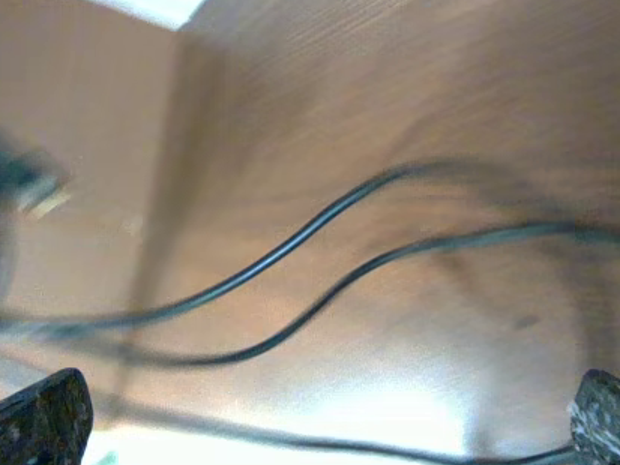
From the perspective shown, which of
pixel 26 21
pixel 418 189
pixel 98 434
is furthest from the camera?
pixel 98 434

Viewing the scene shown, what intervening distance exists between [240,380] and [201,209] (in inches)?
10.67

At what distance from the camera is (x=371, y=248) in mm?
322

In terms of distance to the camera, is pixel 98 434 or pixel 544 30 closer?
pixel 544 30

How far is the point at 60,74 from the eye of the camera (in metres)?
0.905

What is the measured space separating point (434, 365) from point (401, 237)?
7.9cm

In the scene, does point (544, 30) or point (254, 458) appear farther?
point (254, 458)

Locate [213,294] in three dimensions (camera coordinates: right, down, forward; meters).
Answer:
(-0.109, 0.071, 0.565)

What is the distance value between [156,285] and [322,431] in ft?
1.748

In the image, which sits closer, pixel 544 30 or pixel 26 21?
pixel 544 30

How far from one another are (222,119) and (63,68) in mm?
451

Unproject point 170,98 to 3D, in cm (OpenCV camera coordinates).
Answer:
(-27.5, -26.6, 97.1)

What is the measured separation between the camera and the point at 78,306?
927 millimetres

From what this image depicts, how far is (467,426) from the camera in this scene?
0.233 m

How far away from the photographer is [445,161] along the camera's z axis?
0.275m

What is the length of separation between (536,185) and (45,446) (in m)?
0.211

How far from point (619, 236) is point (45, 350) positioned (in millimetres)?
962

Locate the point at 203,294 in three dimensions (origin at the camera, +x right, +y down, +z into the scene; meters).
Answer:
(-0.128, 0.075, 0.596)

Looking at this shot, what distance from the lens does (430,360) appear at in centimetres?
26.0

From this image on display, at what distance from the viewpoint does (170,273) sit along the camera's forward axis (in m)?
0.741

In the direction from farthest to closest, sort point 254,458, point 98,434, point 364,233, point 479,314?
point 98,434, point 254,458, point 364,233, point 479,314

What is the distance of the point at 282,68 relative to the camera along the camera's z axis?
50.4cm

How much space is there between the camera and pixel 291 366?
1.273 ft
